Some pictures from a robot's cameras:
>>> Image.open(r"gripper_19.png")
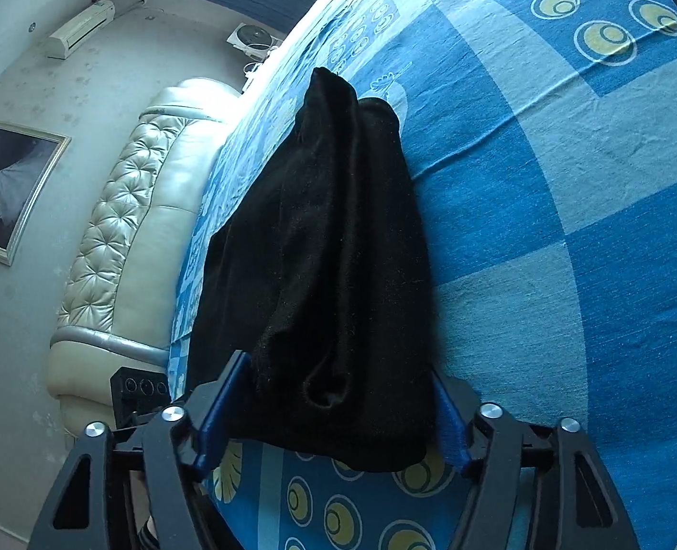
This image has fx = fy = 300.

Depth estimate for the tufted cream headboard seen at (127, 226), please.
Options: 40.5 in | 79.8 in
40.5 in
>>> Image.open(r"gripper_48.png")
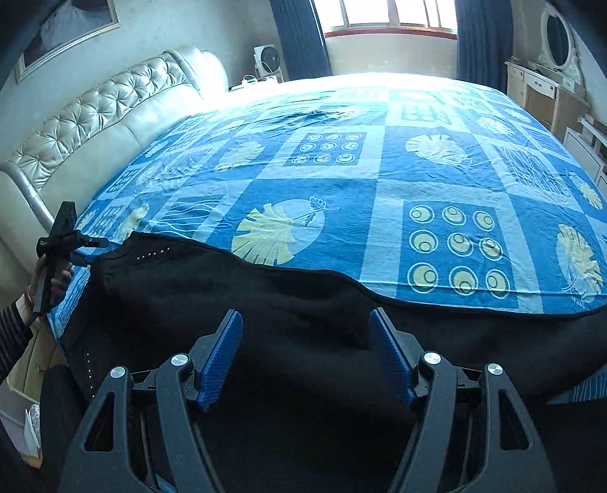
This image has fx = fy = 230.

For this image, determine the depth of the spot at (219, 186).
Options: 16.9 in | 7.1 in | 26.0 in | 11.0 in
16.9 in
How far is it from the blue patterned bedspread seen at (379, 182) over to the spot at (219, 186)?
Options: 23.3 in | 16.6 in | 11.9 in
11.9 in
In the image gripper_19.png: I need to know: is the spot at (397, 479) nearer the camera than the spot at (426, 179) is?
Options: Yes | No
Yes
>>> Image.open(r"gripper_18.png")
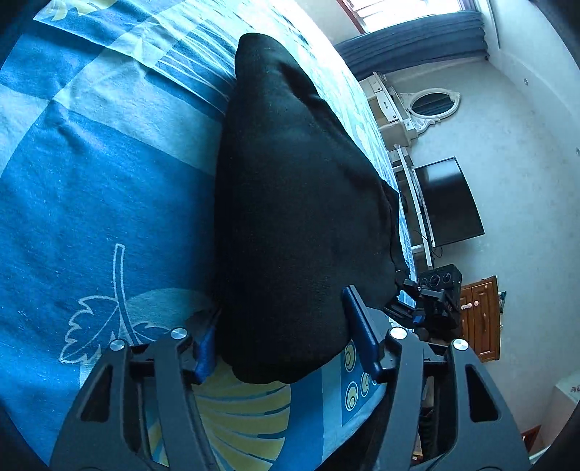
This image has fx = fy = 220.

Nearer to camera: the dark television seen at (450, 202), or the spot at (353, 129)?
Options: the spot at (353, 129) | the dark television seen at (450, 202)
the spot at (353, 129)
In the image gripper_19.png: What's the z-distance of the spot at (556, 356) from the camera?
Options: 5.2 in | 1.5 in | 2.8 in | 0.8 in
2.8 in
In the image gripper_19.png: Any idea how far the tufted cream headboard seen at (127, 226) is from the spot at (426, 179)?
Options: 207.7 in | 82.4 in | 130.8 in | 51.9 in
51.9 in
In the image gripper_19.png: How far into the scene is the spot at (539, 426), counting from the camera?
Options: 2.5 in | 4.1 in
2.5 in
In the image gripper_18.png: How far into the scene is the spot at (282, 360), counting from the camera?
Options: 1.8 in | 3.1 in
3.1 in
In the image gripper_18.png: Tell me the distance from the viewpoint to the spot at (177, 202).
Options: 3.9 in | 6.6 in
3.9 in
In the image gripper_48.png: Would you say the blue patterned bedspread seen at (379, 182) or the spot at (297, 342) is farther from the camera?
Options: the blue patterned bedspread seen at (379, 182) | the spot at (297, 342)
the blue patterned bedspread seen at (379, 182)
